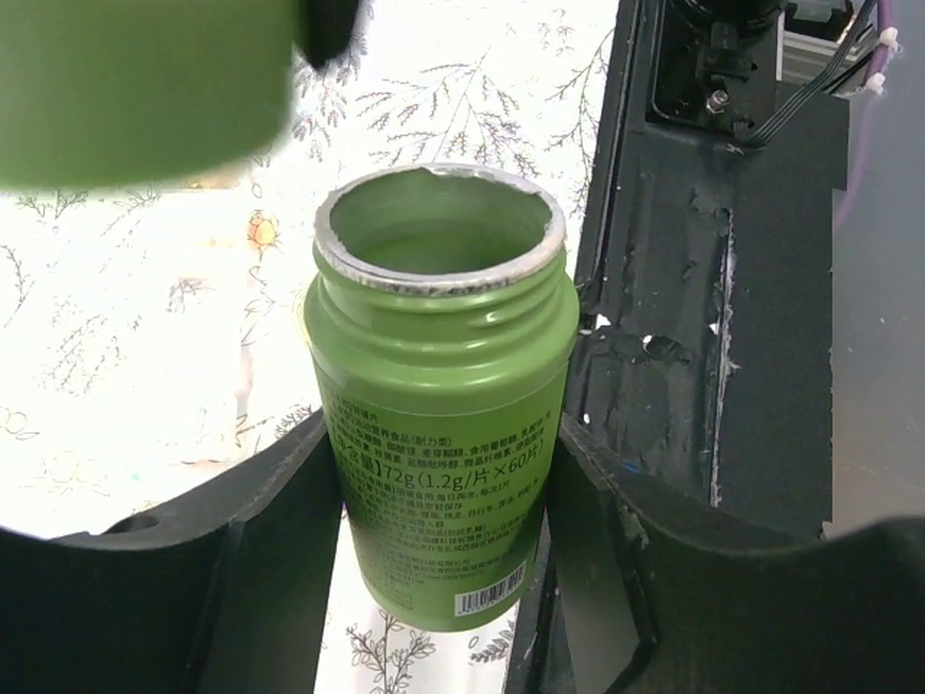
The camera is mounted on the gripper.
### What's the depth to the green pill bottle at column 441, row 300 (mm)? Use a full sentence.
The green pill bottle at column 441, row 300 appears at a camera distance of 79 millimetres.

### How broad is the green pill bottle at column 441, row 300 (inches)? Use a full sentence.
A grasp on the green pill bottle at column 441, row 300 requires a jaw opening of about 1.7 inches.

